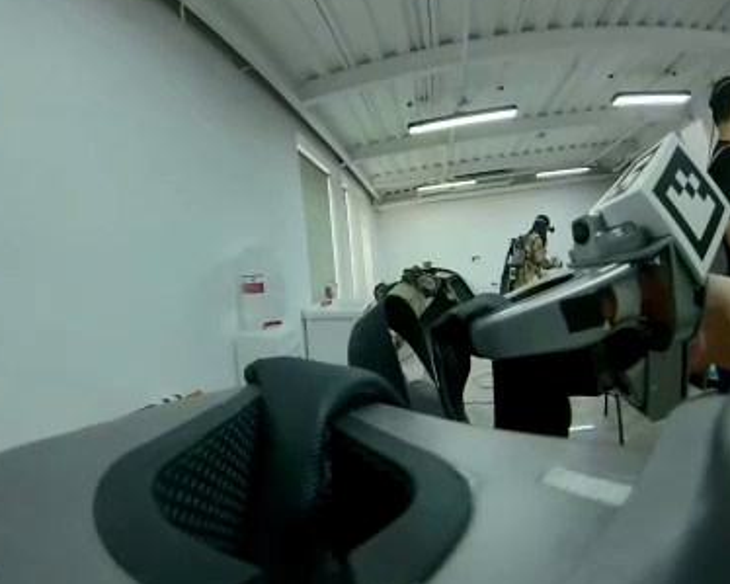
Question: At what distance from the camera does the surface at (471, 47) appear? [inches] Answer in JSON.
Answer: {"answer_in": 79.1}

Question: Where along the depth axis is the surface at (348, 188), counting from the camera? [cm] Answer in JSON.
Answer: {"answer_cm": 440.7}

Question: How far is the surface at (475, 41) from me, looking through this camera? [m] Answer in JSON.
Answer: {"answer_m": 1.993}

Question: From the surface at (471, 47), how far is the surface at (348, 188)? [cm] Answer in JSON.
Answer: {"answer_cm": 272.1}

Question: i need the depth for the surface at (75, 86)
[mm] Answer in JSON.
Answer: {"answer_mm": 568}

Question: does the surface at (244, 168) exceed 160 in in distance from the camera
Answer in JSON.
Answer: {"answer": false}

